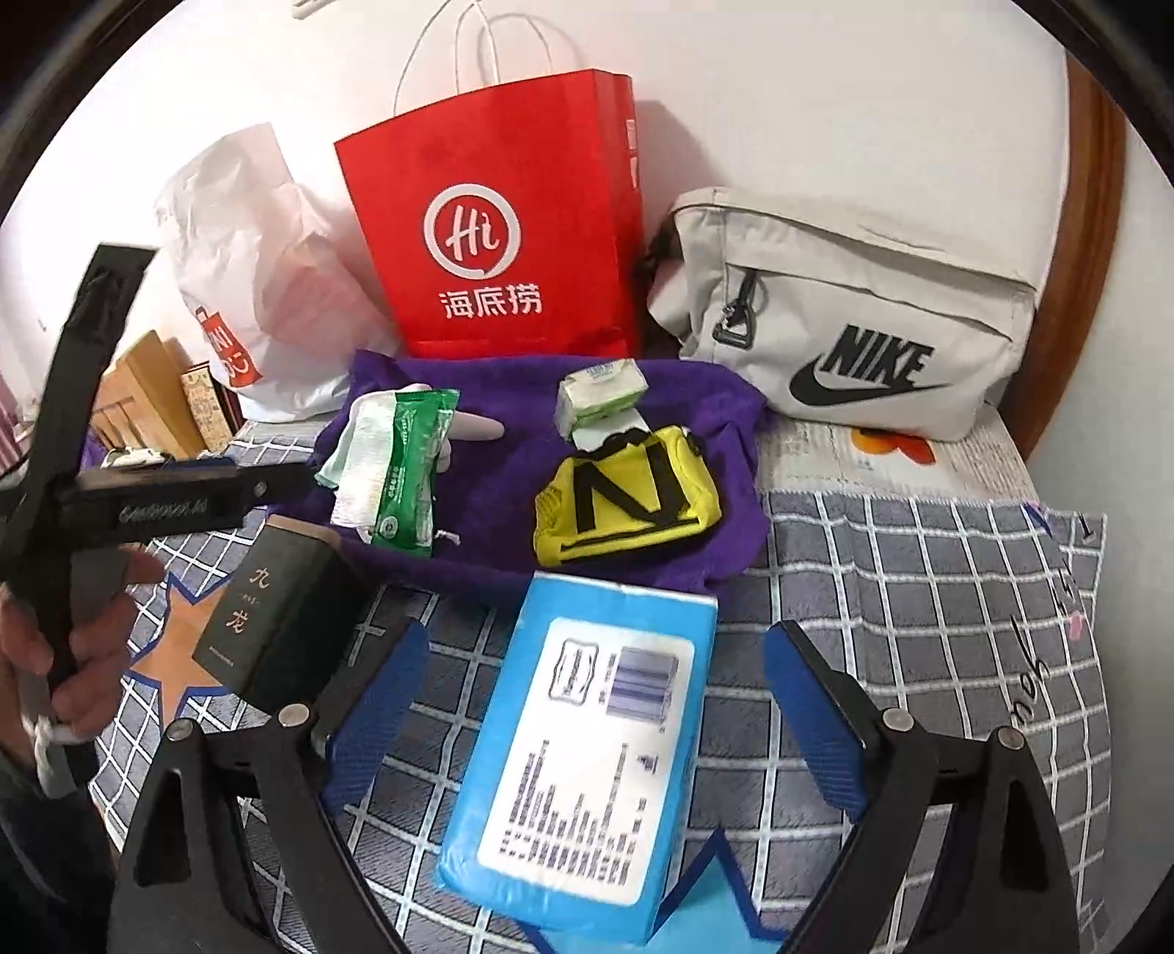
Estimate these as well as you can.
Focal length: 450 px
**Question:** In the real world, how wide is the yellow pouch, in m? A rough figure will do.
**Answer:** 0.10 m

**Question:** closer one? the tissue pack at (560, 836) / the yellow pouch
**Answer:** The tissue pack

